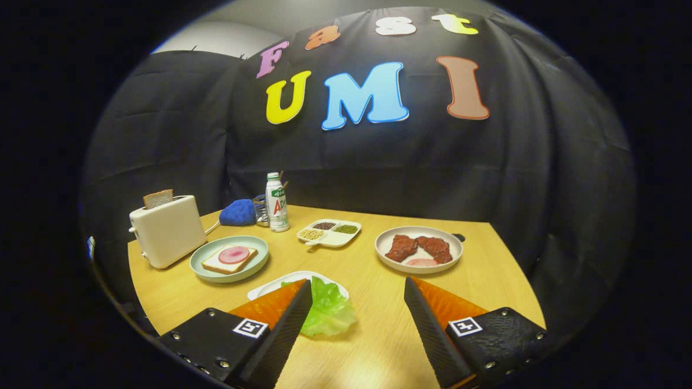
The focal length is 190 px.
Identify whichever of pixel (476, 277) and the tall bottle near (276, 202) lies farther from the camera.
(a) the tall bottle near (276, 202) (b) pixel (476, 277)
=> a
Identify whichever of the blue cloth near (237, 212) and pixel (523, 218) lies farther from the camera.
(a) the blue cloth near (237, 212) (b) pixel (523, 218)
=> a
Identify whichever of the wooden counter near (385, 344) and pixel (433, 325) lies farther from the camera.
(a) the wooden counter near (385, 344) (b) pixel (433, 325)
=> a
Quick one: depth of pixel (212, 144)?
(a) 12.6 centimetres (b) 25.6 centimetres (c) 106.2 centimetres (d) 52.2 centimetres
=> c
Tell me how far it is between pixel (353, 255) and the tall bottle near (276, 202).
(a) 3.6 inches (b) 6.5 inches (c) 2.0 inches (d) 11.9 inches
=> d
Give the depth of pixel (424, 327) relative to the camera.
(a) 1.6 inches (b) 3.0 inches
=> b
